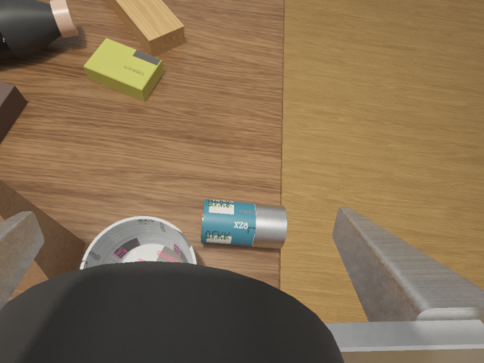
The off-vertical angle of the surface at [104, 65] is 90°.
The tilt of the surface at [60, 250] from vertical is 0°.
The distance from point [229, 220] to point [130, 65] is 7 in.
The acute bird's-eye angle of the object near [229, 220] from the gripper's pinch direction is 4°.
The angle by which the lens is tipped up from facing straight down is 26°.
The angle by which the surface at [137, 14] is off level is 0°.
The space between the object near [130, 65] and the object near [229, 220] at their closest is 5 in.
